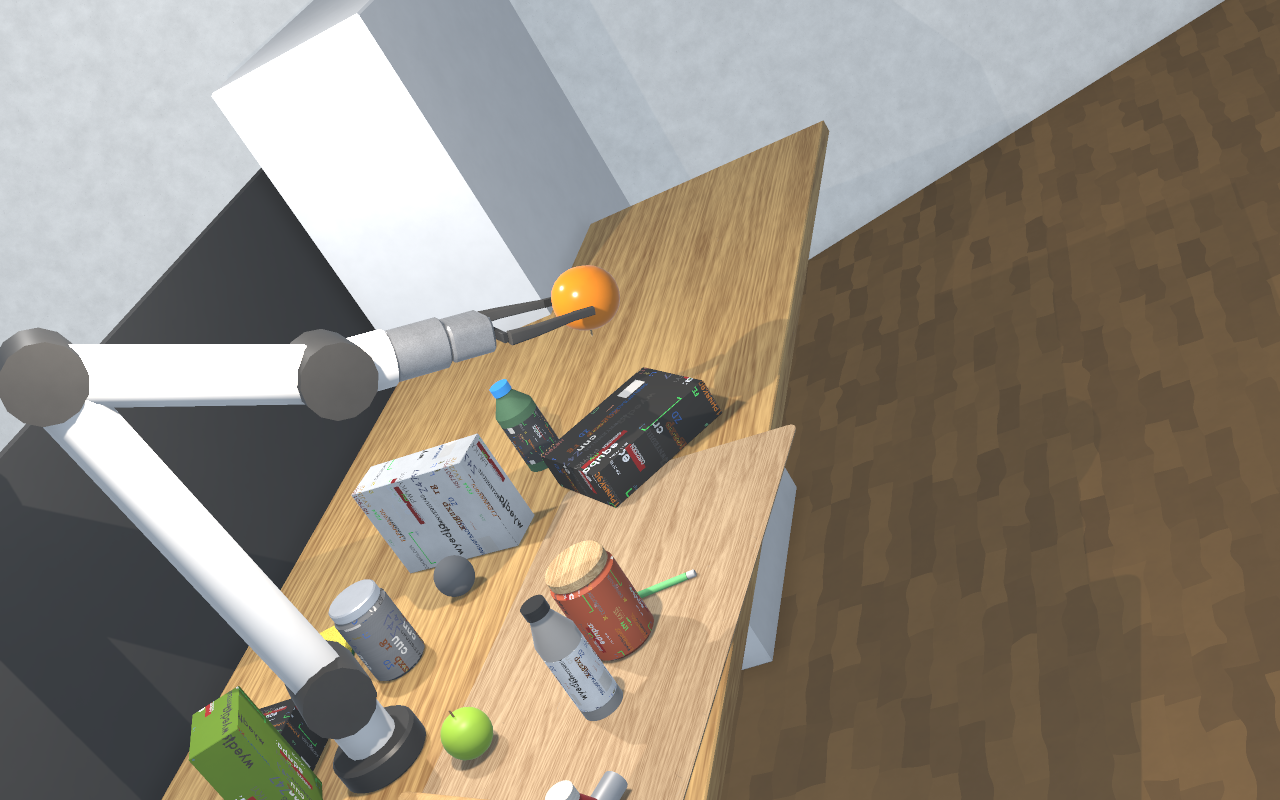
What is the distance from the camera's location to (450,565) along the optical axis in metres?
2.013

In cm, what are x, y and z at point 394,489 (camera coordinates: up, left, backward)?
(-12.5, 34.4, -208.1)

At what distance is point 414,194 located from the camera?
2.666 meters

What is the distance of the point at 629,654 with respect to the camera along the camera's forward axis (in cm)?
171.3

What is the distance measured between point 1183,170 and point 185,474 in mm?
2818

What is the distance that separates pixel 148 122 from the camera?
4.146 meters

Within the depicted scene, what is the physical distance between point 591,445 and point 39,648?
0.768 metres

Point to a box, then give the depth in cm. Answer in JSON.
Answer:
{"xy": [444, 504], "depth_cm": 207.0}

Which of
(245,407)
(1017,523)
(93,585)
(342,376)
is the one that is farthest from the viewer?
(1017,523)

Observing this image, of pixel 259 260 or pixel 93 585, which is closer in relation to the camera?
pixel 93 585

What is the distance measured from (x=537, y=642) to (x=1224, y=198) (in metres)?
2.756

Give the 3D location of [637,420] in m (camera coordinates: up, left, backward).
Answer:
(-0.028, 0.003, -2.060)

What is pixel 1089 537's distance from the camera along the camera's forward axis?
2941 millimetres

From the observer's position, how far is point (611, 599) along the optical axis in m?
1.680

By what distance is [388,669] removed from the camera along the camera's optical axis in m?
1.932

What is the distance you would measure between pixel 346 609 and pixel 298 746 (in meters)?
0.179

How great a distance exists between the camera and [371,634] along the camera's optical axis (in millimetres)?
1908

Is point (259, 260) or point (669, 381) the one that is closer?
point (669, 381)
